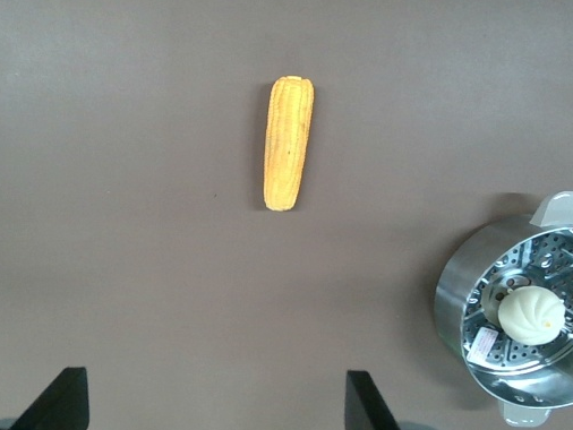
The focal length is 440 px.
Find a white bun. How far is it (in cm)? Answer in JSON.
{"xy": [531, 315], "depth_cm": 56.1}
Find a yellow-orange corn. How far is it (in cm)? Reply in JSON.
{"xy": [289, 142], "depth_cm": 50.4}
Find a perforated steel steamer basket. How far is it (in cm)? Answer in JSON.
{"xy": [456, 300], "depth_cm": 54.3}
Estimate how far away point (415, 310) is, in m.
0.607
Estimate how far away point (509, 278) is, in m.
0.593
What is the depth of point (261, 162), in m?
0.553
